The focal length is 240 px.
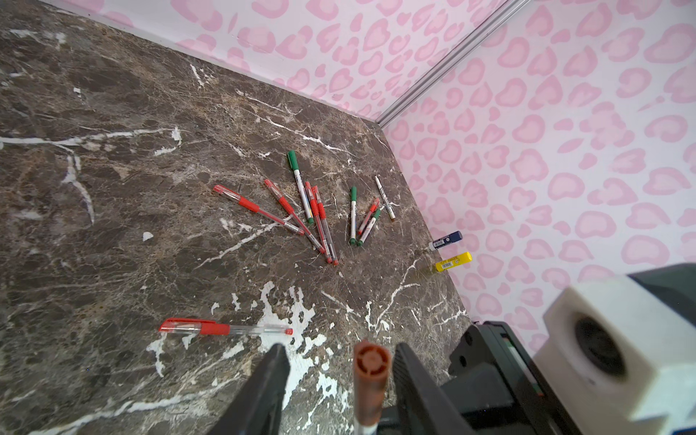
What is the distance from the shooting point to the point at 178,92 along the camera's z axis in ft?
1.184

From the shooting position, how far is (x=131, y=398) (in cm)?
20.8

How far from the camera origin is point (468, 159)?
770 mm

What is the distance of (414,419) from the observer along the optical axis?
0.076 meters

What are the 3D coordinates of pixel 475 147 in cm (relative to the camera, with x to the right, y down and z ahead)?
(42.3, -20.2, 75.4)

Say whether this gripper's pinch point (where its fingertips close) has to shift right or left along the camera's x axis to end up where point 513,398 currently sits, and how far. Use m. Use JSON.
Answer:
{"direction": "right", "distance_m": 0.091}

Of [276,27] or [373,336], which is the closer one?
[373,336]

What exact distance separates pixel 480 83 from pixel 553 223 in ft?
1.393

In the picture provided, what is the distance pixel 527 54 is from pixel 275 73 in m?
0.665

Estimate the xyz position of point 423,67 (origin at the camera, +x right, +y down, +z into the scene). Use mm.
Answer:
(265, -433, 757)

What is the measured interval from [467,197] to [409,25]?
48.5 cm

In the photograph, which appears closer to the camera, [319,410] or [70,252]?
[70,252]

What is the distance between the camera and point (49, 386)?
18.2 cm

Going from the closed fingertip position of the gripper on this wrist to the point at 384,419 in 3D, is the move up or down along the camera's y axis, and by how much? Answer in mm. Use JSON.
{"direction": "down", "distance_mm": 39}

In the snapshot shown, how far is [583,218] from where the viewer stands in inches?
24.41

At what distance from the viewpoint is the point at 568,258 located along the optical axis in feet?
2.123

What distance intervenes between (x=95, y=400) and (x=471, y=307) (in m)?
0.895

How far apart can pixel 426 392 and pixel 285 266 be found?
12.51 inches

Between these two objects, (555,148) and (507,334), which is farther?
(555,148)

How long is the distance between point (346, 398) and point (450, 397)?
0.912 ft

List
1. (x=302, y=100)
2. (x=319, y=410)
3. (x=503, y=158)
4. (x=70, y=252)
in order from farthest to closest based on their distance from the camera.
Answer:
(x=503, y=158)
(x=302, y=100)
(x=319, y=410)
(x=70, y=252)

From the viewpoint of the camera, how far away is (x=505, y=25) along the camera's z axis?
67.3cm

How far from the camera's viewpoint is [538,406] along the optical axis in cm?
12.5

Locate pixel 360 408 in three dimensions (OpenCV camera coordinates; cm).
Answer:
(0.8, 6.9, 9.4)

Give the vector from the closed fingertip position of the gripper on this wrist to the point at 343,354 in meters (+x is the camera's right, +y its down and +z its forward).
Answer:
(0.009, 0.147, 0.281)

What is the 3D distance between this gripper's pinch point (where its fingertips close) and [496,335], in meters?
0.124

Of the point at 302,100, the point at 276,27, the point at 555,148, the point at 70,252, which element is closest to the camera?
the point at 70,252
